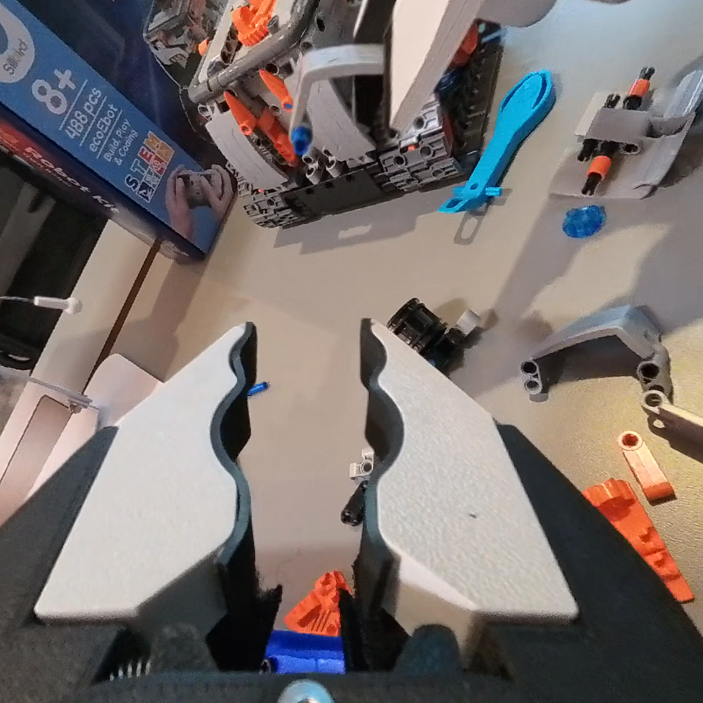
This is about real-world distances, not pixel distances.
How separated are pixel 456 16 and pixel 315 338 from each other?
197 millimetres

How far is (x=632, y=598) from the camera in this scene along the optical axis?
6.6 centimetres

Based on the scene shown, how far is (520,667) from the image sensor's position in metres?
0.06

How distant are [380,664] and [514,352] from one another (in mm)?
140

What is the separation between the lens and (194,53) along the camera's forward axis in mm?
385

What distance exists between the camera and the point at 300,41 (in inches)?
9.01

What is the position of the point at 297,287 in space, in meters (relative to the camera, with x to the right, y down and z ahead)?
(-0.041, -0.042, 0.331)

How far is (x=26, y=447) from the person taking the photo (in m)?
0.48

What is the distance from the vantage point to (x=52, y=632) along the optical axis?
2.17 inches

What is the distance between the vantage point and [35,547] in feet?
0.21

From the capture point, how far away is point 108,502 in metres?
0.07

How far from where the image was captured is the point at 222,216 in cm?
42.6

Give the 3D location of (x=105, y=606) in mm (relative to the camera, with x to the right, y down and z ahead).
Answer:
(-33, 33, 58)

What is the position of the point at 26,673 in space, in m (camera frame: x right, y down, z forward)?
(-0.038, 0.037, 0.050)
